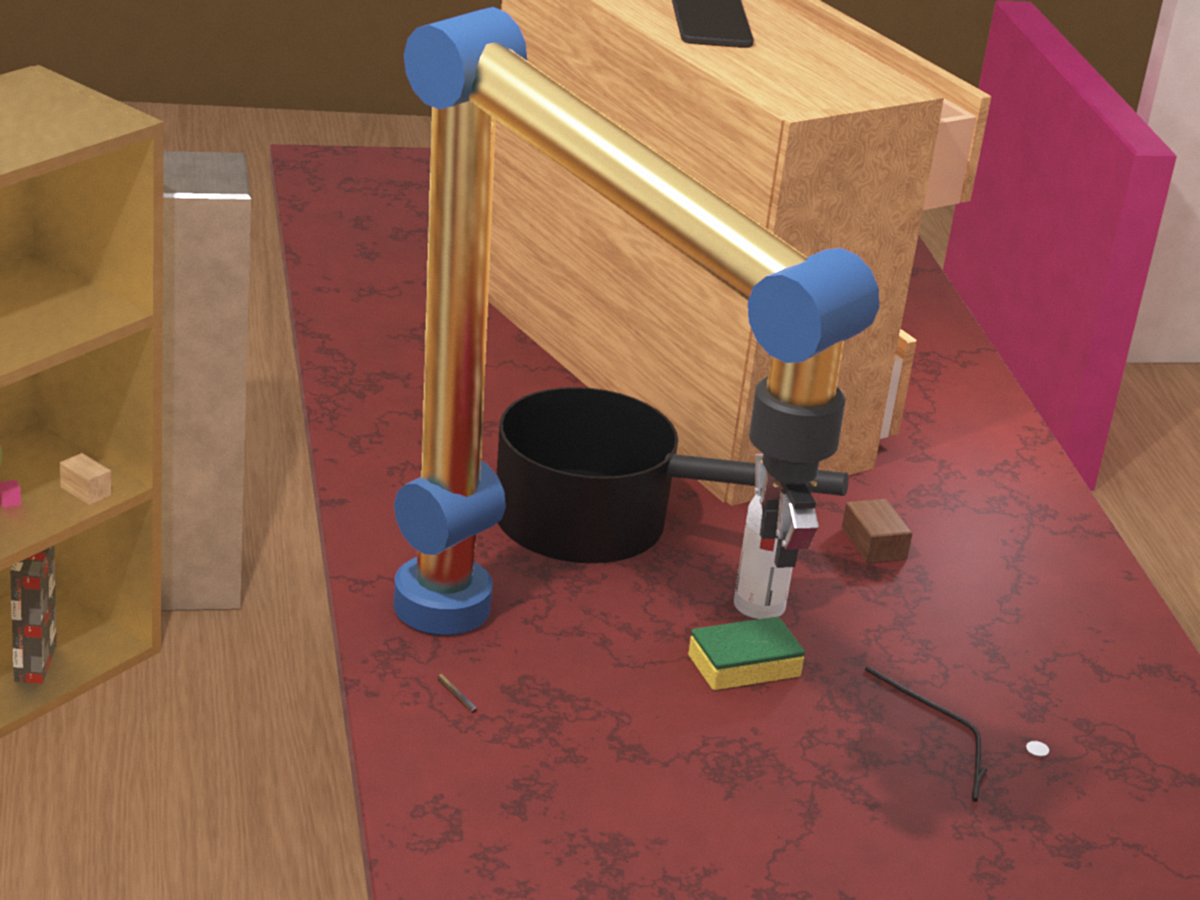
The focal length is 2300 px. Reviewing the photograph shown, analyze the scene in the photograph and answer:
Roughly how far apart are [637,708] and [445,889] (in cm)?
28.9

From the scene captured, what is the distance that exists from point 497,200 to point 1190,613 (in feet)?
4.892

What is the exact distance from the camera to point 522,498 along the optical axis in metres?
2.136

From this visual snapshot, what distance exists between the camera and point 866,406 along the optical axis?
2.300 metres

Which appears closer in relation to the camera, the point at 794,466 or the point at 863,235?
the point at 794,466

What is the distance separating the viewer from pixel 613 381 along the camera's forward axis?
7.857 feet

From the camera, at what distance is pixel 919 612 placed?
2.132 m

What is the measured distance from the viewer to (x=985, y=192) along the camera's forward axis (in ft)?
13.323

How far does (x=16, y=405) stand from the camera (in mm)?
3061

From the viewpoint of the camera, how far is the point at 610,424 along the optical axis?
225.4cm

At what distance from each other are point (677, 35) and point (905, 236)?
29.4 cm

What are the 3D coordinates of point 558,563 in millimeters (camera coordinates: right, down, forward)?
(-39, 106, 2142)

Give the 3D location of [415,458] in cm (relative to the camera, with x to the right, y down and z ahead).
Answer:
(-18.3, 0.8, 227.8)

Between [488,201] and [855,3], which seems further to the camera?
[855,3]

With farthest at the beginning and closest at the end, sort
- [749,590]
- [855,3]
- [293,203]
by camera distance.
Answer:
[855,3], [293,203], [749,590]

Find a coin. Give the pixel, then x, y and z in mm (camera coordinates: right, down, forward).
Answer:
[1037,749], at (374, 256, 1965)

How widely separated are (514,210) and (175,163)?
0.677 m

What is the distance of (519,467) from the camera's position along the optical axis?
6.969 ft
